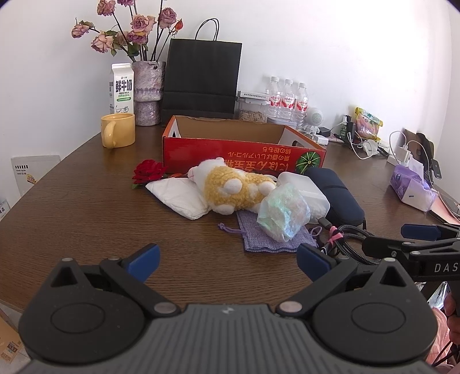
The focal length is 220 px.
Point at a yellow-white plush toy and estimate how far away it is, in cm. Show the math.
Position in the image: (229, 190)
Endpoints: (218, 213), (236, 168)
Size in pixels = √((236 - 218)² + (213 - 168)²) = 48 px
Real size ≈ 6.1 cm
Depth = focal length · real size / size in pixels = 220 · 6.1 / 48 = 28.0 cm
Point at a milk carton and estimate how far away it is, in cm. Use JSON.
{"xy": [122, 76], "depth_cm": 55.8}
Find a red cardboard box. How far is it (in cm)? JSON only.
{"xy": [248, 146], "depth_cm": 37.9}
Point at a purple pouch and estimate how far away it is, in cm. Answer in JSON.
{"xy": [412, 190], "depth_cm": 38.1}
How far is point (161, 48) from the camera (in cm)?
65.1
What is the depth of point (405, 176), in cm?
41.1
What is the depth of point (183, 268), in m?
0.206
